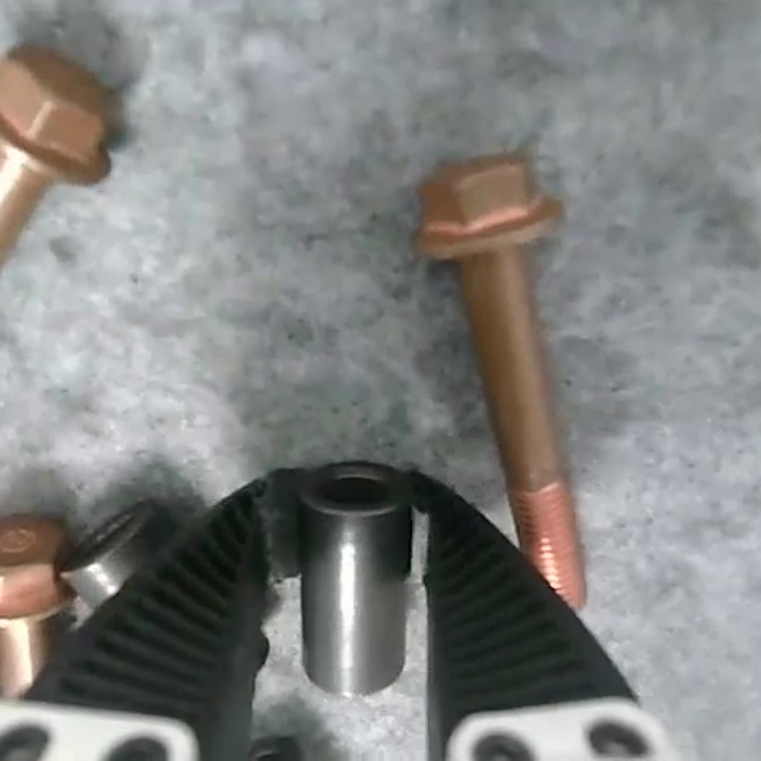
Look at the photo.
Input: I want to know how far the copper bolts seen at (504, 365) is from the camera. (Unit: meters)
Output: The camera is 0.098m from the copper bolts seen at (504, 365).
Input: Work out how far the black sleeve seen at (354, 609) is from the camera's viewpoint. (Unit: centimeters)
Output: Roughly 10.5cm.
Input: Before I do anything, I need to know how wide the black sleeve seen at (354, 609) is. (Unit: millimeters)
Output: It measures about 16mm.
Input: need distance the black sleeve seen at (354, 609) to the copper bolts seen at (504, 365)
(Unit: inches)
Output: Roughly 1.6in.
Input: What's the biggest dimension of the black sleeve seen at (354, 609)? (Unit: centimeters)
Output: 3.5cm.
